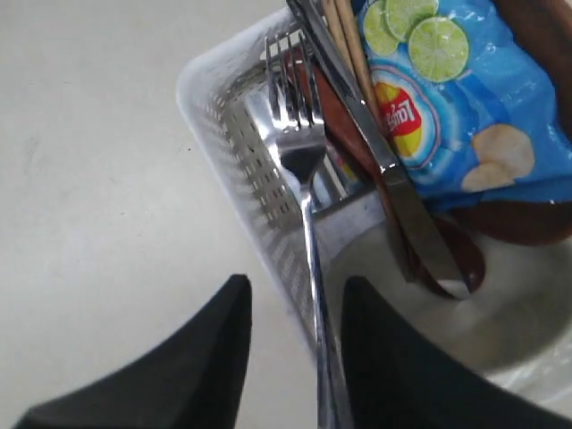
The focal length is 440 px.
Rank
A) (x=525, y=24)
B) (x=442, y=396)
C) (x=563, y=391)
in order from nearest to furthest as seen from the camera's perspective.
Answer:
(x=442, y=396) < (x=525, y=24) < (x=563, y=391)

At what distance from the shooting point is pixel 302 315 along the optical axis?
0.210 m

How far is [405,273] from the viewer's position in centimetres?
28.4

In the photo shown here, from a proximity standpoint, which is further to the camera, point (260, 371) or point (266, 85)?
point (260, 371)

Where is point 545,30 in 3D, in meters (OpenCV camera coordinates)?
(0.096, -0.061, 0.164)

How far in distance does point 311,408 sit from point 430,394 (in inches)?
10.22

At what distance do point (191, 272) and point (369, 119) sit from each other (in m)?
0.160

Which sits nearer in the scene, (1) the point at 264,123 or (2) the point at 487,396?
(2) the point at 487,396

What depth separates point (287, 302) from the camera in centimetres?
20.5

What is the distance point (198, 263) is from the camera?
30.0 cm

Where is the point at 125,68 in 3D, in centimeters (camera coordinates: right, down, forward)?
(-10.8, -8.7, 30.0)

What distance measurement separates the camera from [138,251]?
0.990 ft

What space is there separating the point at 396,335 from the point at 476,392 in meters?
0.021

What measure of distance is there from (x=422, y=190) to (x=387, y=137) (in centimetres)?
3.4

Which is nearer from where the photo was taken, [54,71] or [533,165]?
[533,165]

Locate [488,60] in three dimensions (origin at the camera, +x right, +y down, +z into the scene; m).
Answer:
(0.081, -0.054, 0.177)

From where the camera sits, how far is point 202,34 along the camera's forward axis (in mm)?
298

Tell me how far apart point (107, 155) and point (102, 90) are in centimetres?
4.4

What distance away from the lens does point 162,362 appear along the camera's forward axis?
73 mm

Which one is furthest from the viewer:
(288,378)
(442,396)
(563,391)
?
(288,378)

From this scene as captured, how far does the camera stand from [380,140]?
0.225 m

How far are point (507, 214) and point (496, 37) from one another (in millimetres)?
92

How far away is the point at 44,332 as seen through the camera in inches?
12.01
